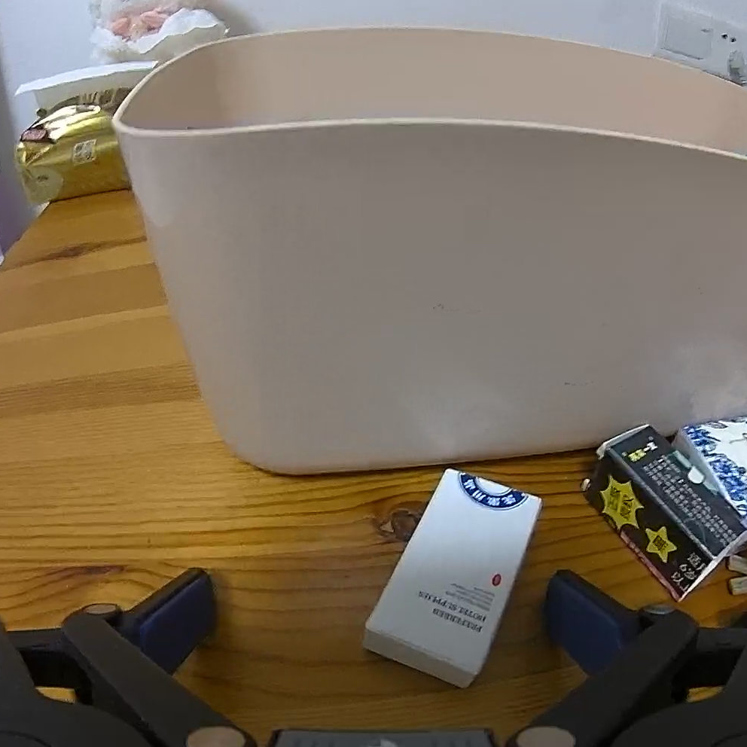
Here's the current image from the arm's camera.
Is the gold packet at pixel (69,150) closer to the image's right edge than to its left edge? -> No
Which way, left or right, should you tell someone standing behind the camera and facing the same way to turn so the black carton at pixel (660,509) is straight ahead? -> Right
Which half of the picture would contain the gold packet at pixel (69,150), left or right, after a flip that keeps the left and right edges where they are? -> Left
